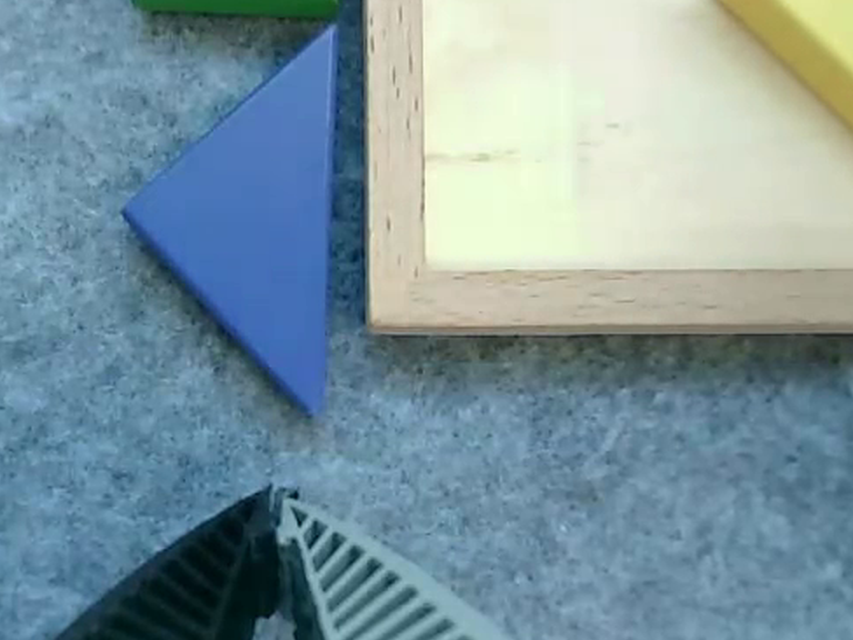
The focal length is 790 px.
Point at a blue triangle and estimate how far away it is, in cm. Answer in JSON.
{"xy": [238, 215], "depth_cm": 12.7}
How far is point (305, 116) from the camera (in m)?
0.128
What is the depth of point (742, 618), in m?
0.132
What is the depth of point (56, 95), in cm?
13.8
